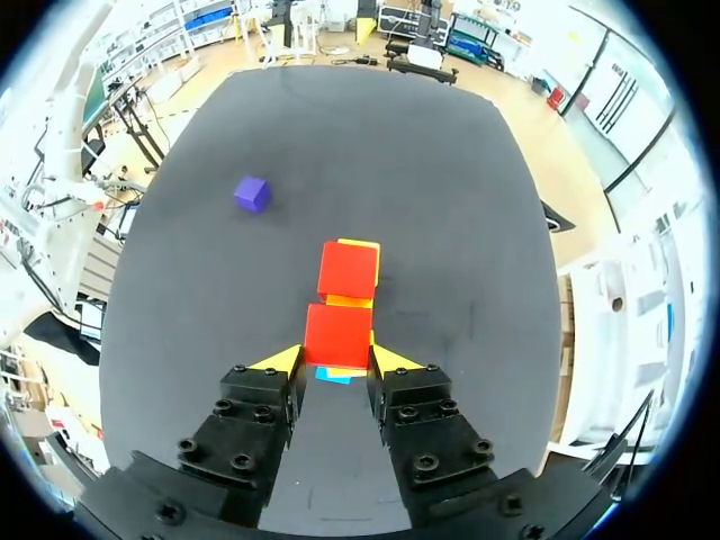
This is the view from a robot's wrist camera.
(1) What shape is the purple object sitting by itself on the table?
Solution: It is shaped like a cube.
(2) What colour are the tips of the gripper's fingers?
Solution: Yellow
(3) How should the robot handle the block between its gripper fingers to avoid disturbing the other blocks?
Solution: Grip it firmly by its opposite sides and move it slowly so it doesn't knock the neighbouring blocks.
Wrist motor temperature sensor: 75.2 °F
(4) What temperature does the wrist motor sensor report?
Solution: 75.2 °F
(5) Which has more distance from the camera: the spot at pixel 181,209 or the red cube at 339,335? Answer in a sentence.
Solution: Measured from the camera, the farther of the red cube at 339,335 and the spot at pixel 181,209 is the spot at pixel 181,209.
